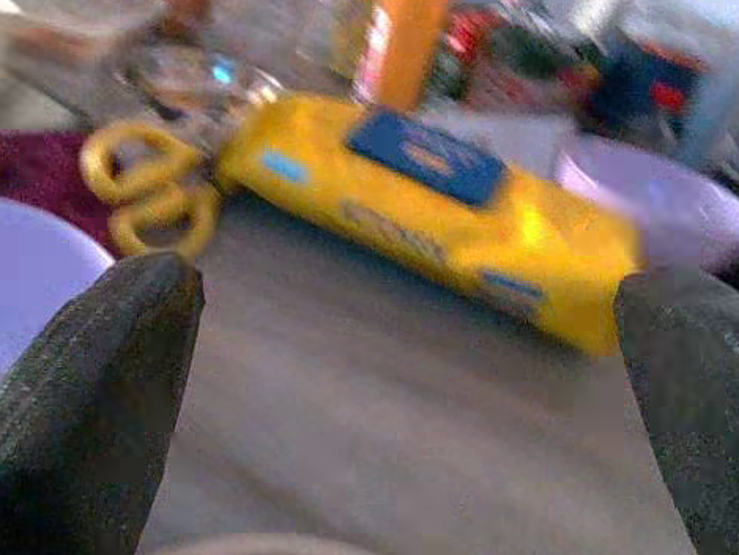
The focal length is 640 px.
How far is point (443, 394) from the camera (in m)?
0.290
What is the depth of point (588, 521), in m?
0.249
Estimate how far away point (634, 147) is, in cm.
49.8
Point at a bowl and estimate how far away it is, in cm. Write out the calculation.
Position in the image: (690, 223)
Edges: (564, 149), (738, 259)
Size in pixels = √((738 − 564)² + (259 − 149)²) = 206 px
Physical size ≈ 13.3 cm
Distance = focal length × physical size ÷ size in pixels = 640 × 13.3 ÷ 206 = 41.3 cm
